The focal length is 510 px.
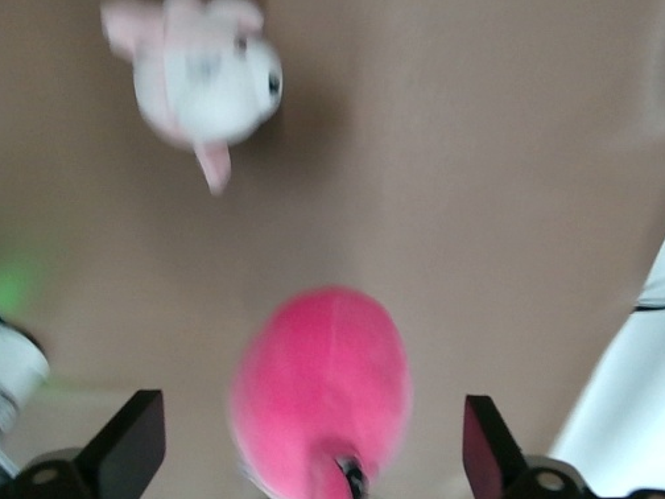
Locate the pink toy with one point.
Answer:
(317, 366)

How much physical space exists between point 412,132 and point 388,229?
0.476 feet

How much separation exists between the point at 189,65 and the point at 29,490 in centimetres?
34.7

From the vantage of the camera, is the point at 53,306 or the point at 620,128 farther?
the point at 53,306

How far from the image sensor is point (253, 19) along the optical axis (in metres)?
0.469

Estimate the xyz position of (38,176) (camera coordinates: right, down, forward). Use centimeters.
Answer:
(-35.6, -8.9, 62.3)

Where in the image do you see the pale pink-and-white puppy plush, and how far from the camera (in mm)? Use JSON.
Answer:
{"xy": [198, 75], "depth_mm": 395}

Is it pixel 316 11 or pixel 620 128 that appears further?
pixel 620 128

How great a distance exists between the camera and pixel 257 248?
0.700 m

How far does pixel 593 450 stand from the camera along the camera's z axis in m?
1.093

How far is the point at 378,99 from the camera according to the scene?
1.797ft

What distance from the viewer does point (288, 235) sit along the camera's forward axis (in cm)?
68.2

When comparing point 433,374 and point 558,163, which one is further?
point 433,374

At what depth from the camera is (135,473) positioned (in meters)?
0.134

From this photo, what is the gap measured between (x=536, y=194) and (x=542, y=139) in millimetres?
82

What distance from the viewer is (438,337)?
828 millimetres

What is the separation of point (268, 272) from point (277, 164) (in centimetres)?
18.3

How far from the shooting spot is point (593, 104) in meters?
0.547

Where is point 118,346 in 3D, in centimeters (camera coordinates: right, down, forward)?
(-35.3, 15.9, 85.5)
